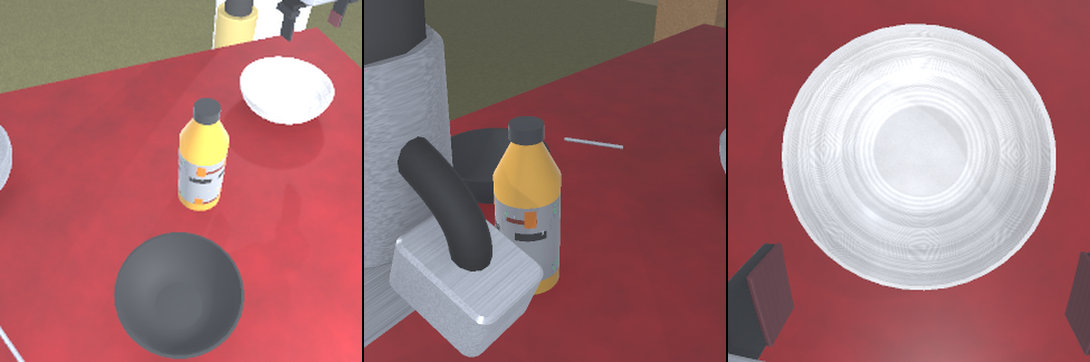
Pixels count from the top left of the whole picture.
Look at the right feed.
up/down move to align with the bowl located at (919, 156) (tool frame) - up by 6 mm
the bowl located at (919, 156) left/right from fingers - left by 9 mm
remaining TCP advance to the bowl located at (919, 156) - 138 mm
